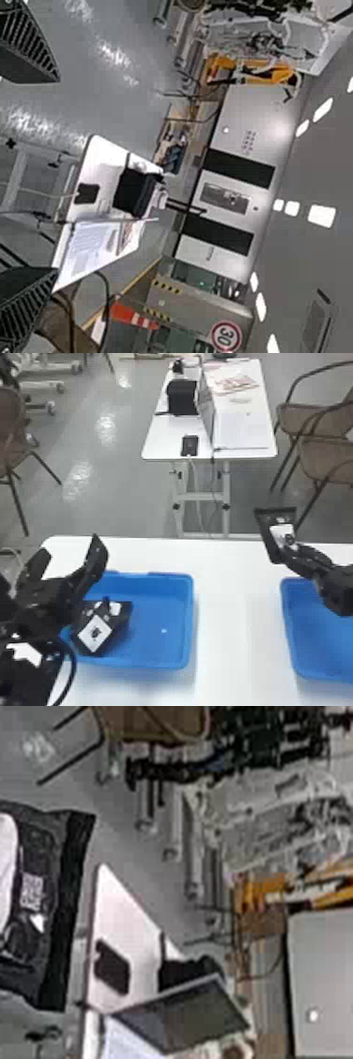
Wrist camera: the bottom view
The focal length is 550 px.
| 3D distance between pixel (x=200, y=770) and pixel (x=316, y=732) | 0.7 m |
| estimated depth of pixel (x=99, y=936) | 1.1 m |
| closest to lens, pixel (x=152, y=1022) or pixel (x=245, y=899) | pixel (x=152, y=1022) |
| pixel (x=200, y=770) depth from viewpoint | 3.4 m |
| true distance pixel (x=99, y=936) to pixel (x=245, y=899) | 5.4 m |
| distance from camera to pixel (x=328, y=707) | 3.2 m |
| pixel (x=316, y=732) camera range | 3.1 m |
